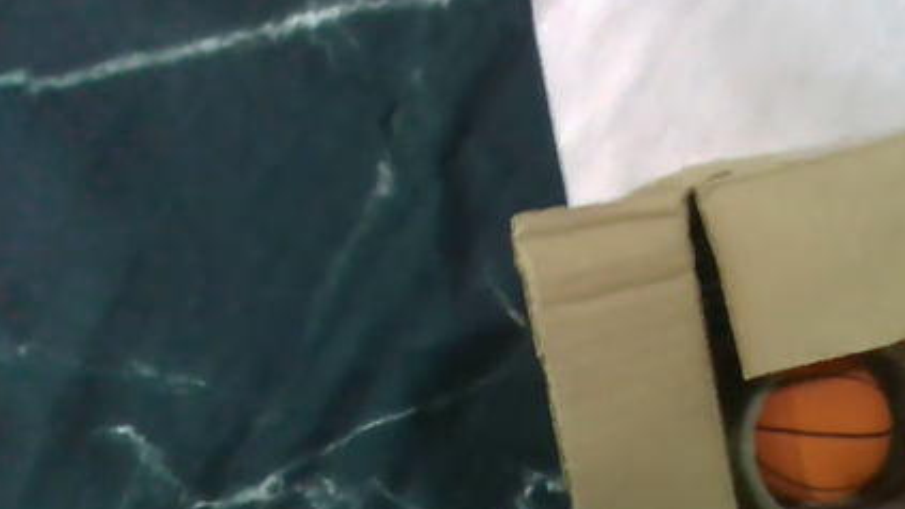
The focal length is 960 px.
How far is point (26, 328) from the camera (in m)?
0.403
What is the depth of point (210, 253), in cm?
40.7
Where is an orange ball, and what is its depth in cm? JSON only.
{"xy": [822, 435], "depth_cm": 36.0}
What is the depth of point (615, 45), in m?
0.413
